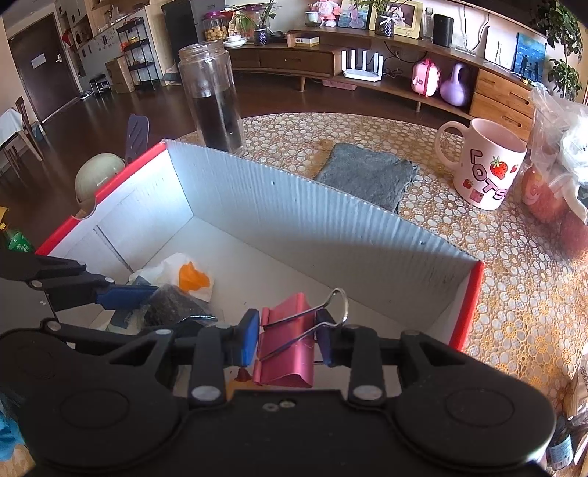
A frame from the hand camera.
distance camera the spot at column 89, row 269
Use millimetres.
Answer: 207 millimetres from the camera.
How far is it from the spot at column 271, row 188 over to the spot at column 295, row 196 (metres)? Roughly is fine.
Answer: About 0.02 metres apart.
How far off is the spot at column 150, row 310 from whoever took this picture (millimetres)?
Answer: 178 millimetres, roughly.
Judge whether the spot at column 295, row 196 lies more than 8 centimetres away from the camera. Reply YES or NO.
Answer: YES.
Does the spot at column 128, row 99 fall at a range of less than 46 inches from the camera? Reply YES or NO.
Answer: NO.
